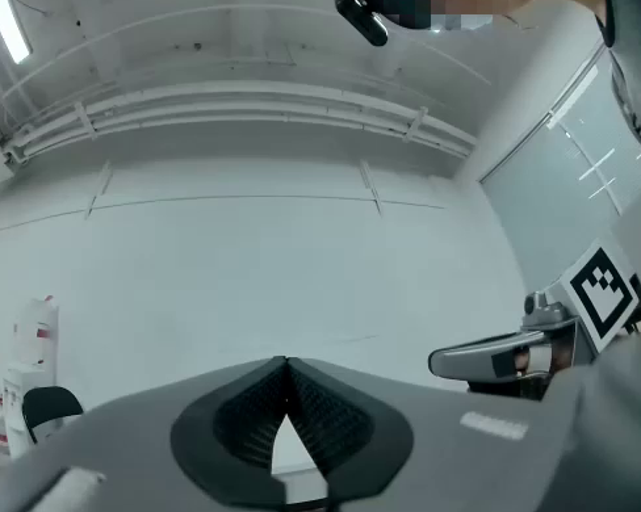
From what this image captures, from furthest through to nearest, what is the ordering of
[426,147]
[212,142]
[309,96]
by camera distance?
[426,147] > [212,142] > [309,96]

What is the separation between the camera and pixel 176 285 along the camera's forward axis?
960mm

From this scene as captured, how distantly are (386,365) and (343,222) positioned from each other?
102.4 cm

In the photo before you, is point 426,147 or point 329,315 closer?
point 329,315

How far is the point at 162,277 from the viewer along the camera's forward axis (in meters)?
0.95

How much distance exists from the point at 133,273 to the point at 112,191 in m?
0.84

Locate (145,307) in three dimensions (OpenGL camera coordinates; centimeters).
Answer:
(-100.1, -29.8, -84.6)

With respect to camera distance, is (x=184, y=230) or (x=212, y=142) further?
(x=212, y=142)

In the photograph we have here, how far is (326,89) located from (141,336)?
6.653 feet

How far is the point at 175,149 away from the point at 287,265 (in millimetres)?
1474

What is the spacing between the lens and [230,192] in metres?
1.31

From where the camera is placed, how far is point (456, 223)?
6.341 ft

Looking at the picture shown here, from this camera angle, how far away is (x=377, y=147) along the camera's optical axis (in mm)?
2040

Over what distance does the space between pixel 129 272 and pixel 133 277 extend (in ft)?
0.17

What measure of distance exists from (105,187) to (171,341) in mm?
1450

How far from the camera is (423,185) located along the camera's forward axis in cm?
198.9

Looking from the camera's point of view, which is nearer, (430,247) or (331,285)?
(331,285)

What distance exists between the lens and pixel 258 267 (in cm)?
115.9

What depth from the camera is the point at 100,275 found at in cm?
79.8

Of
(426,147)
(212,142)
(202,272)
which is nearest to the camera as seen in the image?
(202,272)

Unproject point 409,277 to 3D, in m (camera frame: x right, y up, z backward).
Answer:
(0.669, -0.157, -1.466)

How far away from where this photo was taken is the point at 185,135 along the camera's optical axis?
1437mm

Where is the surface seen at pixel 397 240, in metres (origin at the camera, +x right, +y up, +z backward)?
(0.610, 0.121, -1.568)
